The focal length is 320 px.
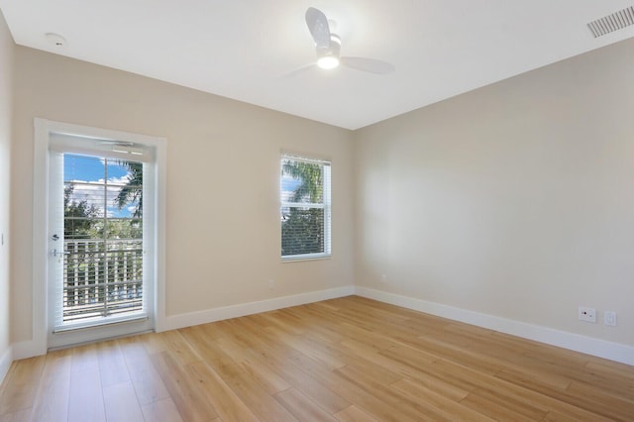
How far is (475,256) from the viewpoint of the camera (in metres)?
3.54

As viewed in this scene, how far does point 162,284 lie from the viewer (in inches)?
131

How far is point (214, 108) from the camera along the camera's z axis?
3.73 metres

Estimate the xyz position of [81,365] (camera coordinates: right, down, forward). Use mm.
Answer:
(-1906, 1248, 2559)

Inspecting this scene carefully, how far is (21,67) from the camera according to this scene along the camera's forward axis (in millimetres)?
2705

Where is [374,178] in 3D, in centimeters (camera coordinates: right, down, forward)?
(88, -49, 478)

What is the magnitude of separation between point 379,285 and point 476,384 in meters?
2.44

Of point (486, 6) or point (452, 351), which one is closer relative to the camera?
point (486, 6)

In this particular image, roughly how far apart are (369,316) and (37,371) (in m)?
3.14

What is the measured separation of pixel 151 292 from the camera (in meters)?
3.37

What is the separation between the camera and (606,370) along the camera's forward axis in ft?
8.00

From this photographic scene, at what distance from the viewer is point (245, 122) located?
156 inches

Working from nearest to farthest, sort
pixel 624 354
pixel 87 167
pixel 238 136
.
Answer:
pixel 624 354 < pixel 87 167 < pixel 238 136

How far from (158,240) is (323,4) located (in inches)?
106

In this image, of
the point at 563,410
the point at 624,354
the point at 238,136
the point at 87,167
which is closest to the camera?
the point at 563,410

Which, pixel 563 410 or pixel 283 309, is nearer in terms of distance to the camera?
pixel 563 410

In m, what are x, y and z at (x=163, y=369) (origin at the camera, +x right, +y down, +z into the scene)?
(-1.20, 1.25, 2.48)

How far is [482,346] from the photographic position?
2.93 meters

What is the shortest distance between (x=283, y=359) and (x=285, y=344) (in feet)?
1.07

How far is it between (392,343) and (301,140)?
9.49 feet

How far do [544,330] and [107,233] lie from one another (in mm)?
4335

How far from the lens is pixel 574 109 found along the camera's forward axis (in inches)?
113

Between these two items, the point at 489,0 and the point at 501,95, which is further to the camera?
the point at 501,95
